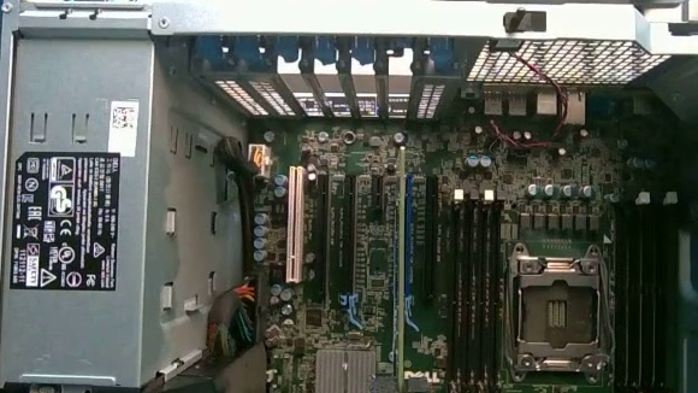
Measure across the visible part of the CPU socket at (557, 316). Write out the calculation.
Physical size ≈ 8.4 cm
Endpoints: (557, 371), (559, 258)
Size in the image = √((559 - 557)² + (371 - 258)²) = 113 px
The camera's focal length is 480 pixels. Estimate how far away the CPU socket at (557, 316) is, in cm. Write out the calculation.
Depth = focal length · physical size / size in the image = 480 · 8.4 / 113 = 35.7 cm
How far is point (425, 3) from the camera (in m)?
0.217
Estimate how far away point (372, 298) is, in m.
0.361
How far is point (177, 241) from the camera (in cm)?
25.4
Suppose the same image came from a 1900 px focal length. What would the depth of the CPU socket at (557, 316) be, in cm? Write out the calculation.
Depth = focal length · physical size / size in the image = 1900 · 8.4 / 113 = 141.2 cm
